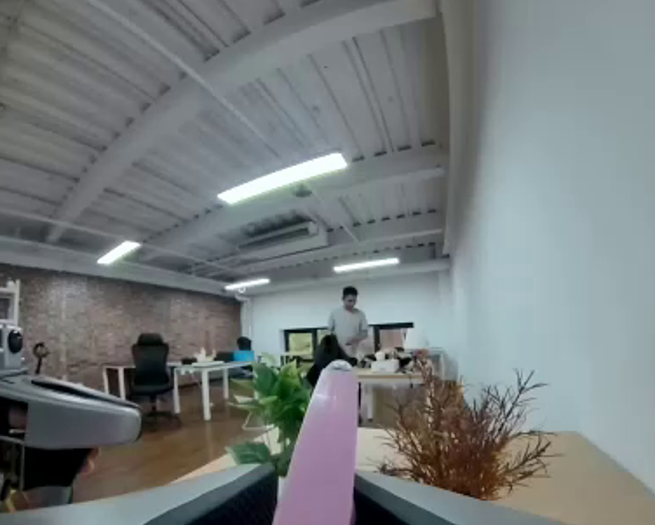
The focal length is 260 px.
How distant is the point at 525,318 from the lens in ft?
4.161

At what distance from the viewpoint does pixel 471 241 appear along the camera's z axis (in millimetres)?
2791

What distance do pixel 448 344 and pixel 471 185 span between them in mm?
3551

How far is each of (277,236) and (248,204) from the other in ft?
3.234

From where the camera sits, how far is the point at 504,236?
1.598m

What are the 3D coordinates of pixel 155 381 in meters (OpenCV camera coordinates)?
(-2.476, 1.585, 3.050)

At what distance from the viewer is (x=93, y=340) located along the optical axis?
12.801 feet

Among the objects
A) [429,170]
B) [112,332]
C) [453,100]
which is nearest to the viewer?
[453,100]

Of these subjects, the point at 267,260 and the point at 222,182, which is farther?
the point at 267,260

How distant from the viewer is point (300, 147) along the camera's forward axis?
2846 millimetres

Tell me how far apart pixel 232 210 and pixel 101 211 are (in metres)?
2.003

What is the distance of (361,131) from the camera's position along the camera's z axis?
8.822 ft

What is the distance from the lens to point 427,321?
5.071 metres

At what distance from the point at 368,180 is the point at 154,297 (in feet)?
17.398

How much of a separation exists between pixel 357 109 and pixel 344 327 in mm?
2177

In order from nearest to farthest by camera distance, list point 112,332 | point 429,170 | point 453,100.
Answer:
point 453,100 < point 429,170 < point 112,332

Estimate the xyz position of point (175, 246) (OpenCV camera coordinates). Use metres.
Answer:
(-2.578, -0.363, 4.172)

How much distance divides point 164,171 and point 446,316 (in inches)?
207.22

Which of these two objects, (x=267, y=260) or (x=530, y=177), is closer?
(x=530, y=177)

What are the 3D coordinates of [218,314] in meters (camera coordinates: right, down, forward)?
(-2.446, 1.101, 5.530)

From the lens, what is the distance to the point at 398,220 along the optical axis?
4.608 m

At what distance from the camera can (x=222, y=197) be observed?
2449 mm

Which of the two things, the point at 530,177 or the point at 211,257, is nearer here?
the point at 530,177
